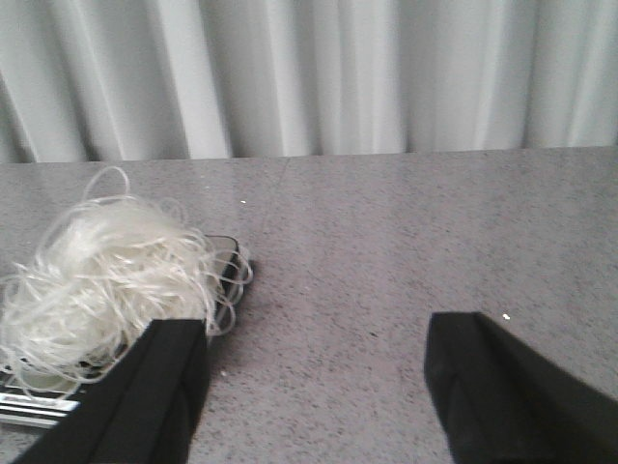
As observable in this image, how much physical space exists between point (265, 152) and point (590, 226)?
17.54 inches

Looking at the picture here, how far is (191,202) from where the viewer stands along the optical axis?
0.598m

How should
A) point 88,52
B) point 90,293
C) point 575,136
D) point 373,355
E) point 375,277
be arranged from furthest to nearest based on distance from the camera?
point 88,52, point 575,136, point 375,277, point 373,355, point 90,293

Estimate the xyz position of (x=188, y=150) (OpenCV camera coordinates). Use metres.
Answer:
(-0.184, -0.111, 0.748)

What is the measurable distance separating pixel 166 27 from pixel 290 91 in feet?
0.604

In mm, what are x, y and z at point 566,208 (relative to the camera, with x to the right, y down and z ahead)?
(277, -13, 510)

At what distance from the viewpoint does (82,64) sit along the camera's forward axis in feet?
2.310

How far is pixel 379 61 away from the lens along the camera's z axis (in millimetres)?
618

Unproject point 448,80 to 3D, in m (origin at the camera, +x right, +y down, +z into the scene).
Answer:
(0.191, -0.188, 0.641)

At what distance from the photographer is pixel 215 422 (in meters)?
0.319

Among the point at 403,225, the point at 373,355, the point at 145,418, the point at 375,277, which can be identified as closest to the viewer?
the point at 145,418

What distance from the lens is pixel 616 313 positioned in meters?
0.373

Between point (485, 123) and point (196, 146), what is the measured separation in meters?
0.418

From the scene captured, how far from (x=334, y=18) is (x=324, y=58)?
52 mm

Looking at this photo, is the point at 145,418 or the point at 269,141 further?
the point at 269,141

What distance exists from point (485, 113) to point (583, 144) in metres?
0.137

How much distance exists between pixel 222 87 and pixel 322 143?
165mm

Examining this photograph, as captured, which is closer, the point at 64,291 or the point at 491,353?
the point at 491,353

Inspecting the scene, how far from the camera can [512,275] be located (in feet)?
1.391

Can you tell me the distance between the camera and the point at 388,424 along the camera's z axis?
12.12 inches

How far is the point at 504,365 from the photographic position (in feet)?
0.287

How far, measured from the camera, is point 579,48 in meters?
0.589

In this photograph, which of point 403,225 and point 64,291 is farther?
point 403,225
